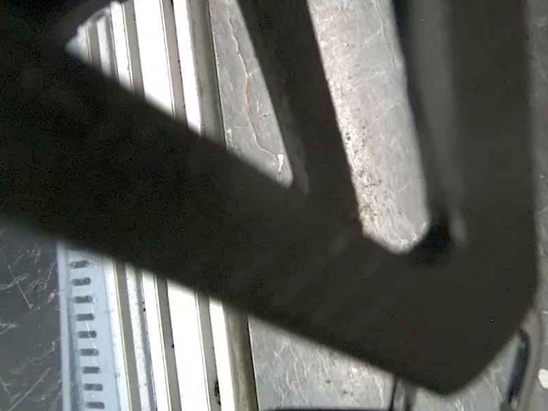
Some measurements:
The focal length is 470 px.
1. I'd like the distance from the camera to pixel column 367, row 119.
Approximately 22.3 centimetres.
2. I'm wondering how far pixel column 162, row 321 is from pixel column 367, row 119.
The distance is about 17.2 centimetres.
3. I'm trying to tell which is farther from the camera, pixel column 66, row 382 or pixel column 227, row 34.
Pixel column 66, row 382 is further.
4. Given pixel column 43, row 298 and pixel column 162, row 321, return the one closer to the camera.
Pixel column 162, row 321 is the nearer one.
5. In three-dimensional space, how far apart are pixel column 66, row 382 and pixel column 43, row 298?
They're about 5.6 centimetres apart.
